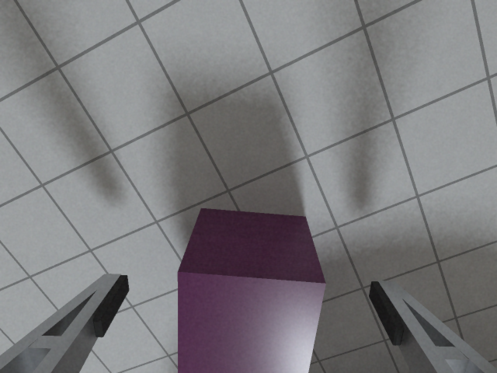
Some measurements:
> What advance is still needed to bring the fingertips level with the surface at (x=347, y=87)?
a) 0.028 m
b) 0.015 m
b) 0.015 m
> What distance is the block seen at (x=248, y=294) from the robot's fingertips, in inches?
0.8 in.
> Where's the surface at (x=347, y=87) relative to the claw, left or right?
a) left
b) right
b) right
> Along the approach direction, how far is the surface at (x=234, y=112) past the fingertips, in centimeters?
1.6 cm.
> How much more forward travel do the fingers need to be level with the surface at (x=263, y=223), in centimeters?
0.9 cm.
